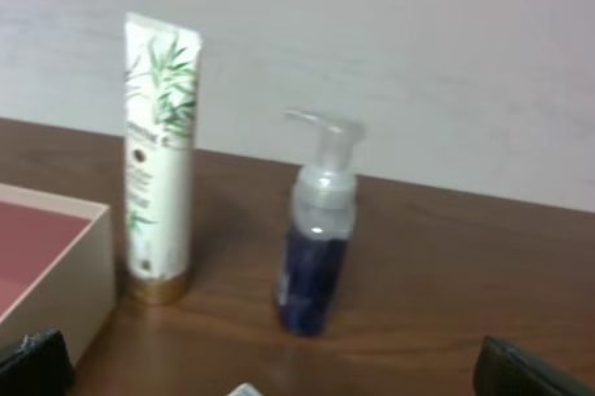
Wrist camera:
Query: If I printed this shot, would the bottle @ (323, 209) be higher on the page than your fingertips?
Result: Yes.
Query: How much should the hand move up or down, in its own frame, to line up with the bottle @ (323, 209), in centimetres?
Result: The gripper should go 4.5 centimetres down.
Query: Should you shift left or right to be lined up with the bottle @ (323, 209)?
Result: Should be right.
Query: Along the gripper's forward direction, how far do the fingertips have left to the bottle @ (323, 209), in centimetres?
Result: 18.8 centimetres in the pointing direction.
